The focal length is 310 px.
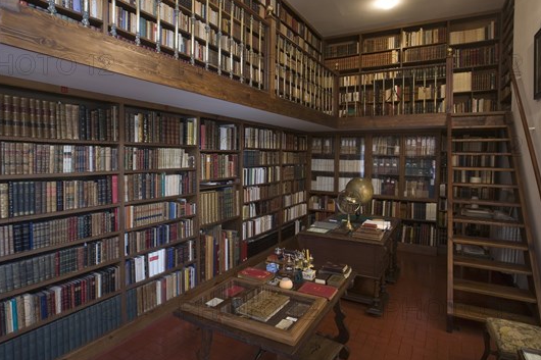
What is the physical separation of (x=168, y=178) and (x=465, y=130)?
4.31 meters

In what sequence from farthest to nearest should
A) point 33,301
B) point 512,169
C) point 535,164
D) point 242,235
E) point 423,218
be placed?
point 423,218 → point 242,235 → point 512,169 → point 535,164 → point 33,301

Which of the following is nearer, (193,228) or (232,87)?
(232,87)

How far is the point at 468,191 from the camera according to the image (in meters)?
4.86

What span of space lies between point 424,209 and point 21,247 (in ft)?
16.6

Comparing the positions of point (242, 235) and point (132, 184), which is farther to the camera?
point (242, 235)

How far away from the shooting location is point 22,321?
6.90 ft

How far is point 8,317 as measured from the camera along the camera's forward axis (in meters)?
2.03

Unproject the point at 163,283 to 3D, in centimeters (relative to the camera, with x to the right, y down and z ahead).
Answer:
(-103, 100, 304)

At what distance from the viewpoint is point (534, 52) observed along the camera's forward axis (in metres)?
2.92

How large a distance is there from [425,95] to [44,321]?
17.7 ft

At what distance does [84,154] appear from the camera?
2.41 m

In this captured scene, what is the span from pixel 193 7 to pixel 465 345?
3.51m

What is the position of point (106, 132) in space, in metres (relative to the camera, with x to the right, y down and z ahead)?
(-1.33, -0.39, 2.54)

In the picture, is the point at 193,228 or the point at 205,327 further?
the point at 193,228

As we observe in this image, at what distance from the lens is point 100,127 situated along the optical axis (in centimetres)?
250

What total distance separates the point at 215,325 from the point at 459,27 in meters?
5.81

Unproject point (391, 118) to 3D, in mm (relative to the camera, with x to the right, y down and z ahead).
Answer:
(1841, -932, 4647)

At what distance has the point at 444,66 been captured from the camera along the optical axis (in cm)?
467

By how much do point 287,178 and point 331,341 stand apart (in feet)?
11.0

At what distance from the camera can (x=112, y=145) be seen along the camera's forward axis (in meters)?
2.66

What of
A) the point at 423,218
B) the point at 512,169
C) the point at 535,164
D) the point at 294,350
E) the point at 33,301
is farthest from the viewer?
the point at 423,218

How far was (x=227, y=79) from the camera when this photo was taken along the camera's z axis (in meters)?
2.56
